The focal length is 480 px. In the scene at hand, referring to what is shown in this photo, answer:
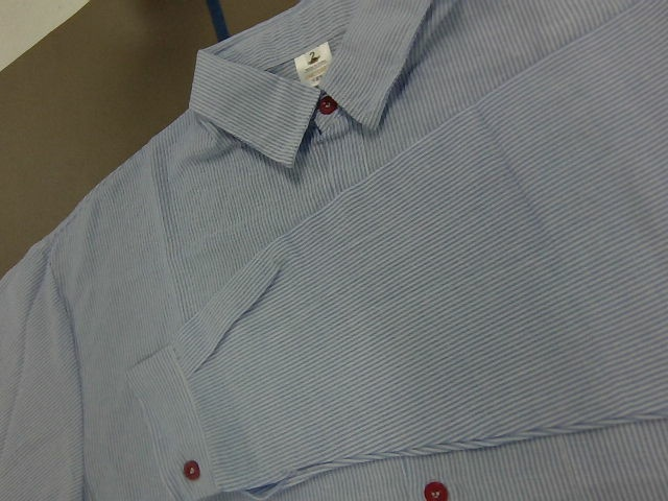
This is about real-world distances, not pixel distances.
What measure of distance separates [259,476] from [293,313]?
0.342ft

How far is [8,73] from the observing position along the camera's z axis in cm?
44.6

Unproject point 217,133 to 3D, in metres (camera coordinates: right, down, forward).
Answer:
(-0.083, -0.082, 0.341)

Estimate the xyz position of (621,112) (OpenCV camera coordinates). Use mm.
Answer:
(147, -70, 247)

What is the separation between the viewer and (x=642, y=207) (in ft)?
0.783

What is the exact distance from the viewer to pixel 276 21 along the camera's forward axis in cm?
33.6

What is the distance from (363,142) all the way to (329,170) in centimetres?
2.8

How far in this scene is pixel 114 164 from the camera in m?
0.384

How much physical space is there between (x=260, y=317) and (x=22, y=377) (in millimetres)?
238

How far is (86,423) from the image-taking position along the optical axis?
1.227 ft

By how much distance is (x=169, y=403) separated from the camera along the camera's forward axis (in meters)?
0.341

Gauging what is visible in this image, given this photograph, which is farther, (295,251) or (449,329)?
(295,251)

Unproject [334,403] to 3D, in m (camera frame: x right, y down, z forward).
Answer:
(0.000, 0.094, 0.293)

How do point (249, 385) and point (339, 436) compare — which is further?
point (249, 385)

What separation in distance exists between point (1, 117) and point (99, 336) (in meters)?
0.238

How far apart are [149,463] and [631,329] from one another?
1.050ft

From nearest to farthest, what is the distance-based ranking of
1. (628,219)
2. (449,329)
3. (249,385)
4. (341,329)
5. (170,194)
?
(628,219), (449,329), (341,329), (249,385), (170,194)

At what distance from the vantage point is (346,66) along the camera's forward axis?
0.306m

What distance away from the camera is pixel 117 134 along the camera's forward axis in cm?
38.6

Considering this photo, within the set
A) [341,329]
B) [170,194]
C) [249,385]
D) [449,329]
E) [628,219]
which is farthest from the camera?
[170,194]

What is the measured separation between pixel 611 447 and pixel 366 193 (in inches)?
7.29

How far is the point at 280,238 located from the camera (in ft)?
1.043

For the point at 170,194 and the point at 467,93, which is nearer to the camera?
the point at 467,93
